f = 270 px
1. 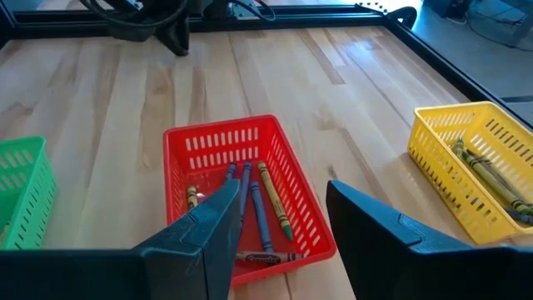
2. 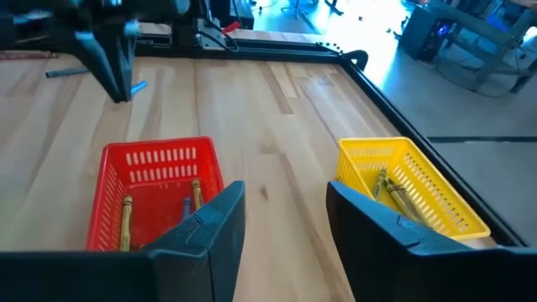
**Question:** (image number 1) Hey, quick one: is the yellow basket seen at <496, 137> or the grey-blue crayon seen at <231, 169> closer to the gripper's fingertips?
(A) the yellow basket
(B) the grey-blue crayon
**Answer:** B

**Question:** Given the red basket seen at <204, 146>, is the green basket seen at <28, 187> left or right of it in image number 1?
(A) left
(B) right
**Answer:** A

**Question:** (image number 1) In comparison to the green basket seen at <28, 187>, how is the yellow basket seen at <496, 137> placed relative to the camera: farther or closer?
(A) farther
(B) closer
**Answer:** A

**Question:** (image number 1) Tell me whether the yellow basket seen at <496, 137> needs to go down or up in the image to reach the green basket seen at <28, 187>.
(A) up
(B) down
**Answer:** B

